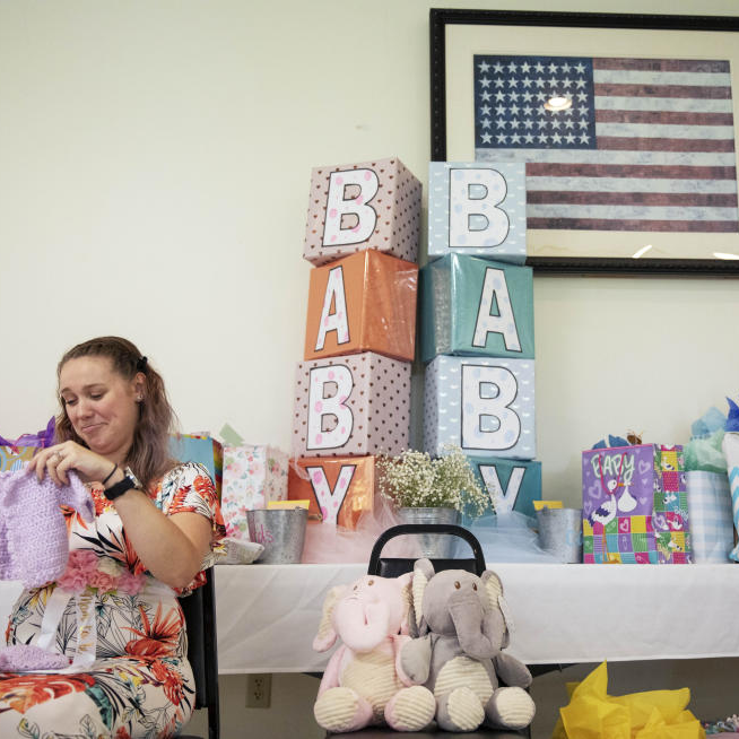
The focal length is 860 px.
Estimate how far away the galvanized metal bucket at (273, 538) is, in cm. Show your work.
Edges: (247, 524), (307, 524)
Real span ≈ 15.5 cm
Apparent span = 307 - 247 = 60 px
Depth = focal length × real span / apparent span = 860 × 15.5 / 60 = 222.2 cm
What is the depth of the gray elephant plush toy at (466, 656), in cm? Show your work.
Edges: (466, 570), (466, 731)
Real span ≈ 31.9 cm
Apparent span = 731 - 570 = 161 px
Depth = focal length × real span / apparent span = 860 × 31.9 / 161 = 170.4 cm
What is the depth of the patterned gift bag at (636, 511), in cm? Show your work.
Edges: (636, 444), (636, 564)
Real span ≈ 33.0 cm
Apparent span = 564 - 444 = 120 px
Depth = focal length × real span / apparent span = 860 × 33.0 / 120 = 236.5 cm
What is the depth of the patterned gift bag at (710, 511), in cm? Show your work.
Edges: (707, 471), (714, 563)
Real span ≈ 25.7 cm
Apparent span = √((714 - 707)² + (563 - 471)²) = 92 px
Depth = focal length × real span / apparent span = 860 × 25.7 / 92 = 240.2 cm
